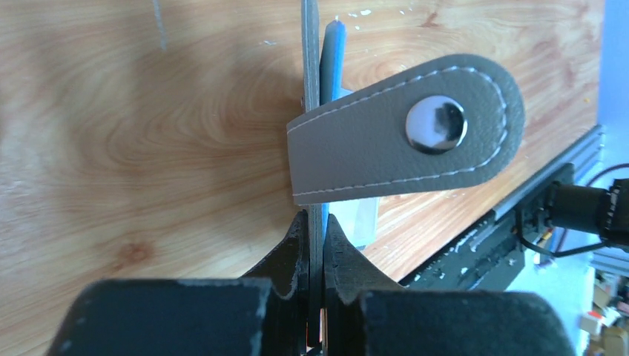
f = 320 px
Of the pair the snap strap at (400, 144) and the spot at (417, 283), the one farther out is the spot at (417, 283).
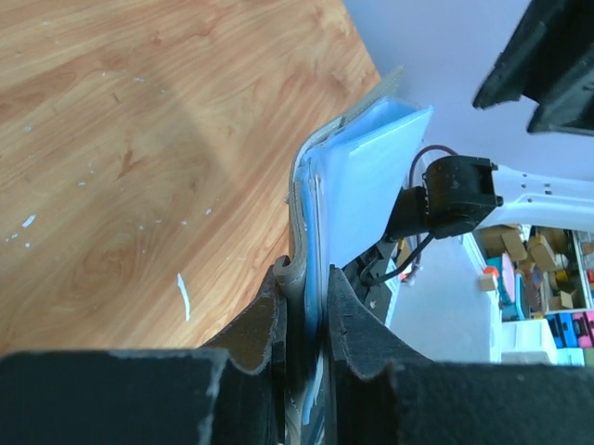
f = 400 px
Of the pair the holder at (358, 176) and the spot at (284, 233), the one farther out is the spot at (284, 233).
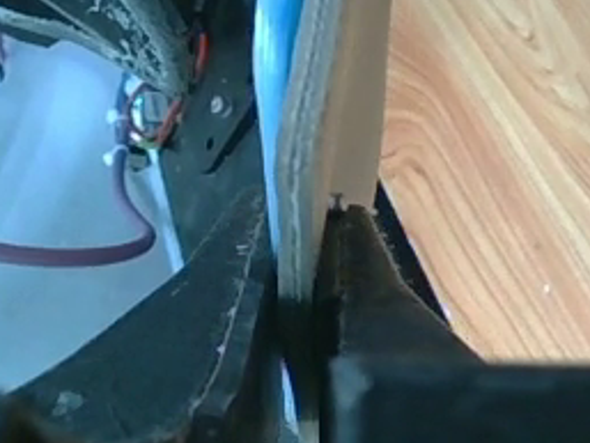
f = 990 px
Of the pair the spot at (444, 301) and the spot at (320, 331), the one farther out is the spot at (444, 301).
